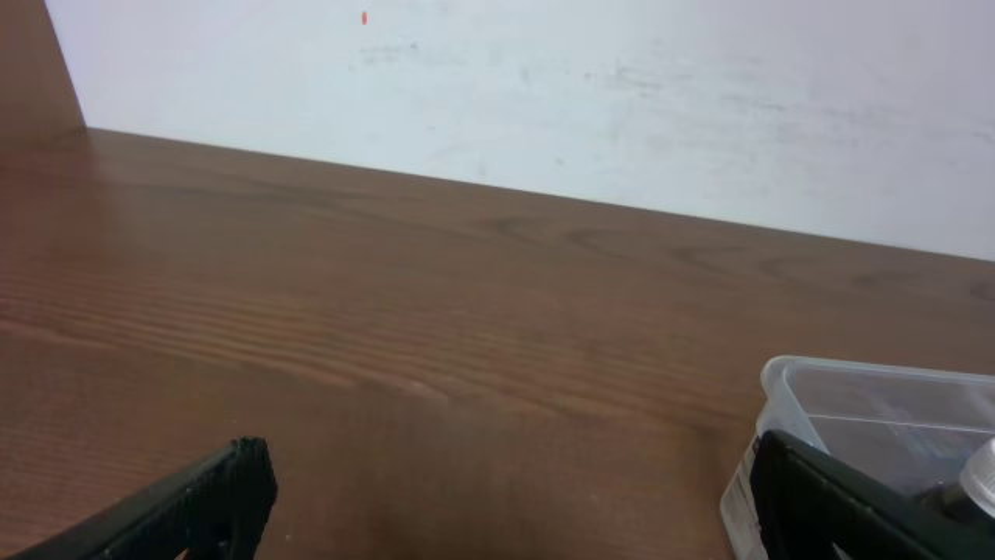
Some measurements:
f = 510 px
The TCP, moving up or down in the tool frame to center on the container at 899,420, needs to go 10.7 centimeters down.
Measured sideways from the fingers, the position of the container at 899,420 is 20.7 centimeters right.
